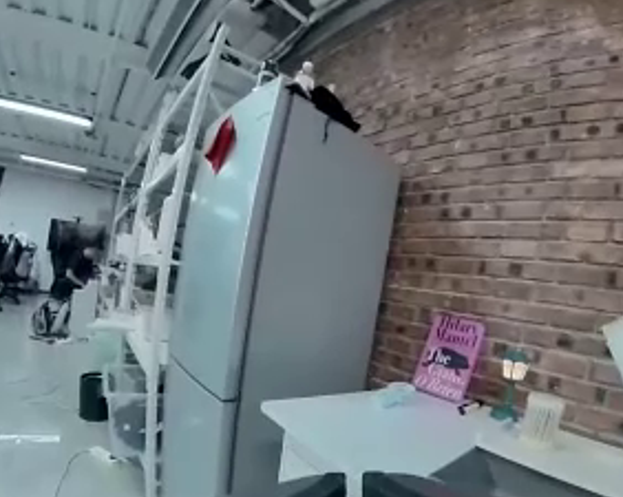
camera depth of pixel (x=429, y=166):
1.168 m
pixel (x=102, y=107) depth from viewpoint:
3.734 m
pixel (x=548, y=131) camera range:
0.843 m
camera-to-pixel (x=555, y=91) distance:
0.846 m
